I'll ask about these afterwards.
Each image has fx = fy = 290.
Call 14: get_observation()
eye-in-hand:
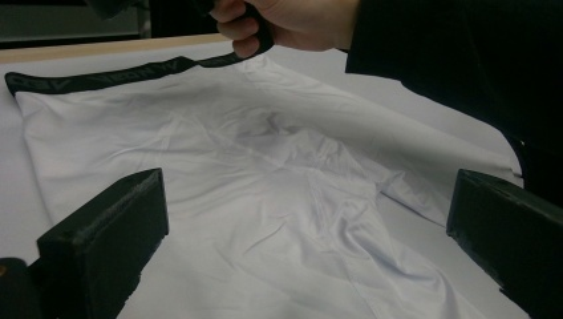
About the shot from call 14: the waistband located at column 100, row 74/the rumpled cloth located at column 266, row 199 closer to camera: The rumpled cloth.
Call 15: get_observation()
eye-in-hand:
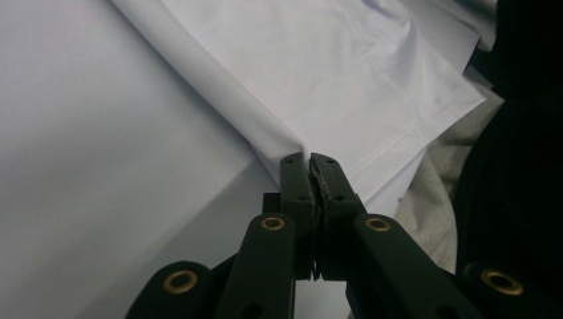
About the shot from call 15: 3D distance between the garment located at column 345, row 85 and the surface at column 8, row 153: 14.8 cm.
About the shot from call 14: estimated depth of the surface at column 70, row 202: 18.7 cm.
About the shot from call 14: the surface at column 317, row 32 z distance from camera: 24.6 cm.
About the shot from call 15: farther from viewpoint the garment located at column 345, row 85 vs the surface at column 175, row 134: The garment located at column 345, row 85.
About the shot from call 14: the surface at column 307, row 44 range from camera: 26.1 cm.
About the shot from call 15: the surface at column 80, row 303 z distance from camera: 8.1 cm.
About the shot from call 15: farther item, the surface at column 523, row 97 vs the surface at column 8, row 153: The surface at column 523, row 97.
